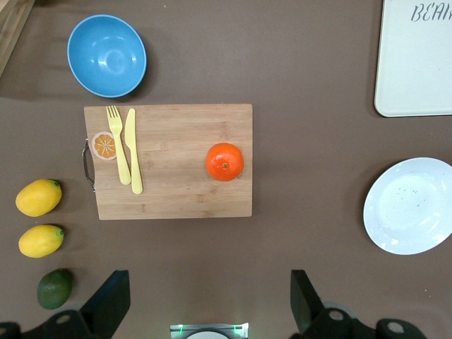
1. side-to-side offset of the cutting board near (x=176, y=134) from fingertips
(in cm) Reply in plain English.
9.3 cm to the left or so.
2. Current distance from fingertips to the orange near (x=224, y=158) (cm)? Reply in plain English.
Roughly 34.9 cm.
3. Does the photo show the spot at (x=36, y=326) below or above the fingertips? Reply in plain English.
In the photo, the spot at (x=36, y=326) is below the fingertips.
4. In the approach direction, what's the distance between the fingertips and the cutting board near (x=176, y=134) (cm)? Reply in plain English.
About 39.1 cm.
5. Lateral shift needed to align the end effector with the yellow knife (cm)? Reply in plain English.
About 18.4 cm to the left, I think.
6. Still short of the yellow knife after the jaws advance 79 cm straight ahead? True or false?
false
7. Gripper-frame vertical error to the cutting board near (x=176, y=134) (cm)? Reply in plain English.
Go 10.4 cm up.
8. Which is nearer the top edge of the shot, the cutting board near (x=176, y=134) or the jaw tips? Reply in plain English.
The cutting board near (x=176, y=134) is closer to the top edge than the jaw tips.
